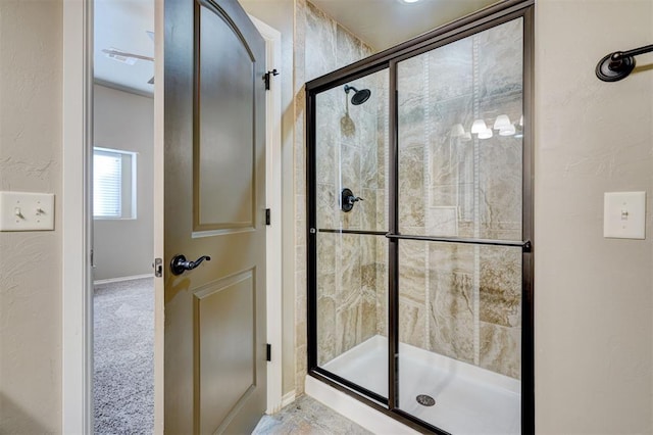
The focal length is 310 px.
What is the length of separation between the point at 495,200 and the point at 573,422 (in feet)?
4.30

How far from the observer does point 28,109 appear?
0.92 m

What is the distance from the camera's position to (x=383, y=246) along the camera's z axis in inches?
97.2

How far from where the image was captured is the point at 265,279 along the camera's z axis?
5.59ft

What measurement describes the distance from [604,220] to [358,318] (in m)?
1.77

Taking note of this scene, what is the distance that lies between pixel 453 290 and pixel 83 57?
2.31 metres

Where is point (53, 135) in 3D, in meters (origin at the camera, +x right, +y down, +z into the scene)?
(-0.85, -0.26, 0.97)

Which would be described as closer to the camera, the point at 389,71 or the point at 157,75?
the point at 157,75

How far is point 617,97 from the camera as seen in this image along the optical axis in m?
0.85

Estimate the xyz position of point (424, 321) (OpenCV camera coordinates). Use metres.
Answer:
(0.74, 0.78, 2.31)

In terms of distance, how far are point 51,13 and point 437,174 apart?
82.8 inches

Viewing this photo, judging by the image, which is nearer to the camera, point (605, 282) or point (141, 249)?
point (605, 282)

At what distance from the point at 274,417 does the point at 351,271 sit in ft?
3.46

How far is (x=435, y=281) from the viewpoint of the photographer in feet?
7.42

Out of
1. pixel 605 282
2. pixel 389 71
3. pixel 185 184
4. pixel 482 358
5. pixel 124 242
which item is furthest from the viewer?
pixel 124 242

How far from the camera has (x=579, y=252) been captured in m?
0.92

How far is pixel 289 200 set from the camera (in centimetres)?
183

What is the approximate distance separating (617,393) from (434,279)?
4.58 feet

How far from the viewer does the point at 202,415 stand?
118 cm

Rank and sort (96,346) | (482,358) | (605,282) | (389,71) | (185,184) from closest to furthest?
(605,282) → (185,184) → (389,71) → (482,358) → (96,346)

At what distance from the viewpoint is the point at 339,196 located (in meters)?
2.19

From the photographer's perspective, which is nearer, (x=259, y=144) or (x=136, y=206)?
(x=259, y=144)

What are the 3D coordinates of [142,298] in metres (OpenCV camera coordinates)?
(-2.25, 0.99, 3.77)
